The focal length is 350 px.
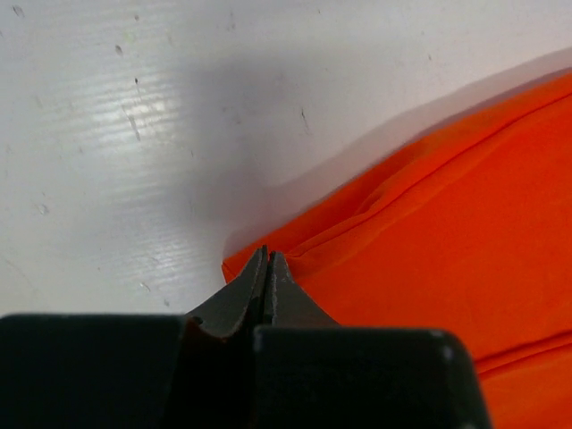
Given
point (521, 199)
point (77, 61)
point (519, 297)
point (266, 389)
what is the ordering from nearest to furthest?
1. point (266, 389)
2. point (77, 61)
3. point (521, 199)
4. point (519, 297)

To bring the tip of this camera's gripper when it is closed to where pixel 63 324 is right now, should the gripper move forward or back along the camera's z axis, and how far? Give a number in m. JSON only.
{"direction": "back", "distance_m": 0.115}

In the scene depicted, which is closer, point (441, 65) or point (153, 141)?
point (153, 141)

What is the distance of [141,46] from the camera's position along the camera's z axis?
0.164 metres

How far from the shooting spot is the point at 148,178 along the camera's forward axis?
18.2cm

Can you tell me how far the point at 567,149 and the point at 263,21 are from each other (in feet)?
0.678

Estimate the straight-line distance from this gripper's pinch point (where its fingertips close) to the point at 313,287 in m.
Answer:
0.075

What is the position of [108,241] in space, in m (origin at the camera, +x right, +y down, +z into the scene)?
(-0.095, 0.013, 0.187)

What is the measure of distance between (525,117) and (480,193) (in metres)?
0.051

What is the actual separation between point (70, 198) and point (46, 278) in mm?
47

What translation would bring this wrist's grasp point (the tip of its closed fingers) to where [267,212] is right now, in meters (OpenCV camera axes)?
(-0.004, -0.020, 0.053)

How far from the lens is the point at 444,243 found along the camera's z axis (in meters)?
0.229

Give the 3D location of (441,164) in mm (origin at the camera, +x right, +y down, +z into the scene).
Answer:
(93, -31, 207)

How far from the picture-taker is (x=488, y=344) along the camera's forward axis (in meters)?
0.267

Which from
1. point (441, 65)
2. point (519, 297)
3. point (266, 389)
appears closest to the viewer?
point (266, 389)

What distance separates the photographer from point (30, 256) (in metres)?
0.180

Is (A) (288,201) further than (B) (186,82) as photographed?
Yes

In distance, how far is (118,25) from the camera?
15.9 centimetres

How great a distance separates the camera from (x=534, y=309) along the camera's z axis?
26.4 centimetres

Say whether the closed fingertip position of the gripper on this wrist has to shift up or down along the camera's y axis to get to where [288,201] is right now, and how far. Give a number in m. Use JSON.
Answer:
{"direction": "up", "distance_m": 0.026}

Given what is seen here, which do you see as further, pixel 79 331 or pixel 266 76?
pixel 266 76

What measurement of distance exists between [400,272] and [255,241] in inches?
3.89

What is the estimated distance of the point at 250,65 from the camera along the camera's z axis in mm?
177

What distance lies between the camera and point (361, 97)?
7.65 inches

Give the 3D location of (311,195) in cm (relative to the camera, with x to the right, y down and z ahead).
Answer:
(1.6, -1.3, 20.5)

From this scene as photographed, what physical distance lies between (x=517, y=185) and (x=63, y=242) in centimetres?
27.4

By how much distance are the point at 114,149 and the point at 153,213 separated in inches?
1.47
